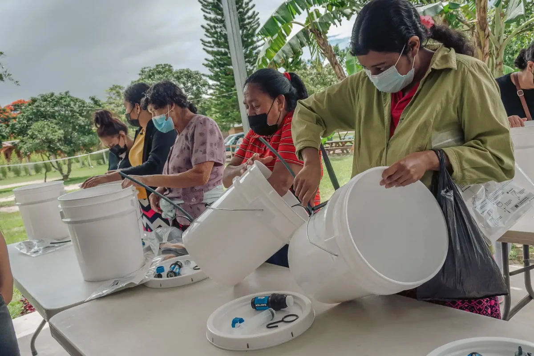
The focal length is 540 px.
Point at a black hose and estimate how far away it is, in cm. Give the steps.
Position in the image: (288, 168)
Endpoints: (260, 136), (312, 212)
Size in pixels = √((312 - 260)² + (212 - 136)²) = 92 px
Physical size ≈ 27.0 cm
Depth = focal length · physical size / size in pixels = 540 · 27.0 / 92 = 158.5 cm
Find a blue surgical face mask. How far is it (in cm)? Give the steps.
Position in the image: (392, 78)
Endpoints: (373, 83), (414, 72)
Size in pixels = √((414 - 373)² + (83 - 72)²) = 42 px
Physical size ≈ 12.8 cm
Depth = focal length · physical size / size in pixels = 540 · 12.8 / 42 = 164.6 cm
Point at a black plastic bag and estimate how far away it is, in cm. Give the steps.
Position in the image: (462, 251)
Endpoints: (440, 150), (470, 298)
Size in pixels = √((470 - 440)² + (298 - 150)²) = 151 px
Physical size ≈ 39.3 cm
Depth = focal length · physical size / size in pixels = 540 · 39.3 / 151 = 140.5 cm
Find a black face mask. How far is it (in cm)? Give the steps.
Position in the image: (262, 123)
Endpoints: (248, 122), (277, 125)
Size in pixels = √((277 - 248)² + (125 - 122)²) = 29 px
Physical size ≈ 12.8 cm
Depth = focal length · physical size / size in pixels = 540 · 12.8 / 29 = 238.3 cm
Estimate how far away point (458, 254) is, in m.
1.388
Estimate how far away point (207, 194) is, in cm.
276.7
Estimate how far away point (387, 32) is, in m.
1.536
